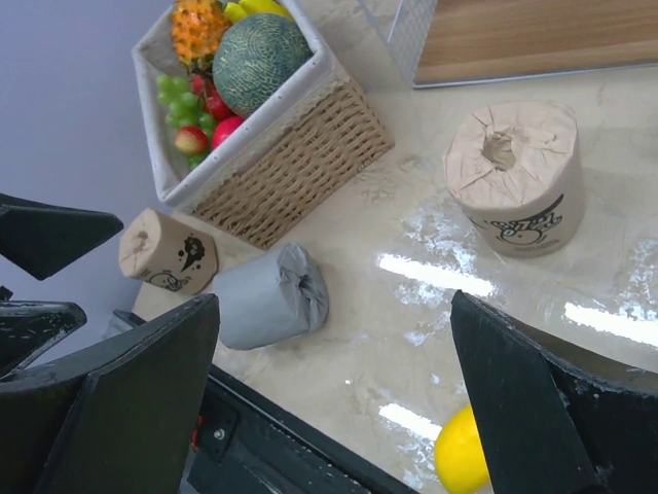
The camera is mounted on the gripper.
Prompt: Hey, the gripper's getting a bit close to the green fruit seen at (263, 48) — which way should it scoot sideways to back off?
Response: right

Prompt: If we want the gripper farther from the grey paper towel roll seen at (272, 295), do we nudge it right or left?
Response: right

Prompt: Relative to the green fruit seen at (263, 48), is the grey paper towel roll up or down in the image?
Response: down

